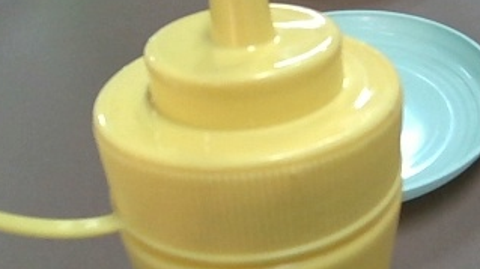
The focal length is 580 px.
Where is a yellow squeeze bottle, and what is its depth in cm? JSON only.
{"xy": [247, 139], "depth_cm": 8.9}
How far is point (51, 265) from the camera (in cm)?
30.5
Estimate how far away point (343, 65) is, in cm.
10.5
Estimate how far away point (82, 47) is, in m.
0.487
